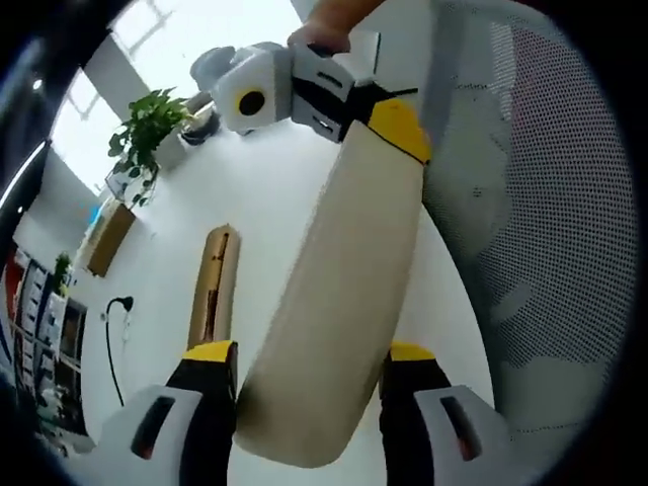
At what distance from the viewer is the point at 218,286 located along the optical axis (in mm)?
258

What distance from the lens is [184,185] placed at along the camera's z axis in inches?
21.15

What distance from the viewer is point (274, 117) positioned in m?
0.157

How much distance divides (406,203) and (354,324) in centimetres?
7.1

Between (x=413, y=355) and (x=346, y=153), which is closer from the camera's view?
(x=413, y=355)

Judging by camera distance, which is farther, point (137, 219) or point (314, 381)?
point (137, 219)

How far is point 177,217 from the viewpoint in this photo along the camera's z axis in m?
0.447

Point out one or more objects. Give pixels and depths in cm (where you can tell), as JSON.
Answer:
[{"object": "grey mesh chair", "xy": [527, 253]}, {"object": "white table", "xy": [273, 192], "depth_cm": 34.4}, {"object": "lid", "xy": [344, 273], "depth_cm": 9.3}, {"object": "open cutlery case", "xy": [213, 282], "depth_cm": 26.2}, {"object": "potted plant", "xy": [147, 122]}]

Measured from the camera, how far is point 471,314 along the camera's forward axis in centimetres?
15.9

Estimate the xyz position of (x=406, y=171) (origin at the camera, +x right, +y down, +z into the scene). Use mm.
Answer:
(55, -45, 118)

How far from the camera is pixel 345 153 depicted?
11.5 centimetres

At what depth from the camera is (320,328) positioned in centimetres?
8.4

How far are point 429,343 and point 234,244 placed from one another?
0.273 m

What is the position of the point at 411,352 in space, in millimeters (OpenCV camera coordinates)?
(46, 52, 87)

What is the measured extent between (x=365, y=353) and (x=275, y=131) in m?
0.548

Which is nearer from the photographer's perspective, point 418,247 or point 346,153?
point 346,153

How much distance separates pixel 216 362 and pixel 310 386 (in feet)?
0.139

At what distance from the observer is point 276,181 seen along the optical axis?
0.360 m
